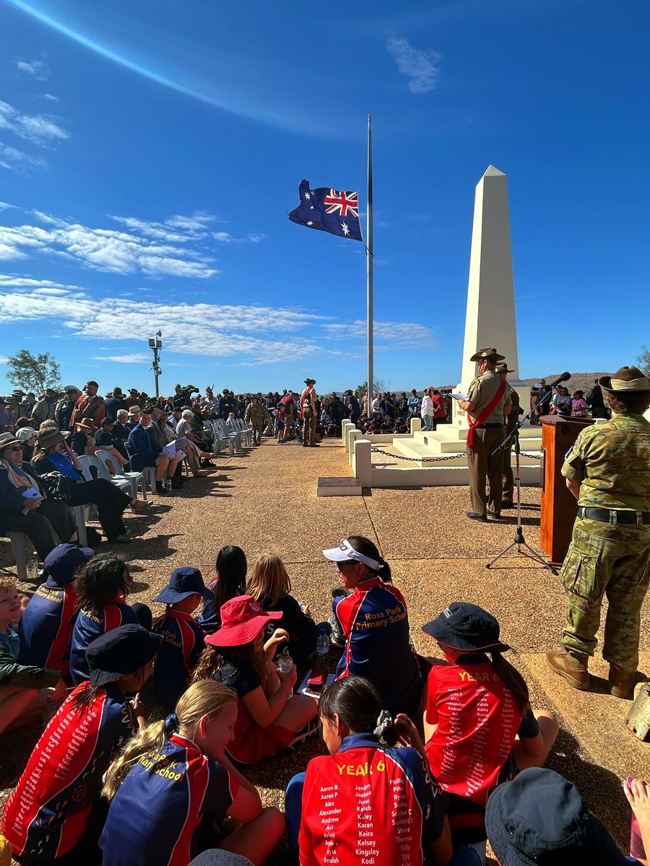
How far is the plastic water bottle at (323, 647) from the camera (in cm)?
333.0
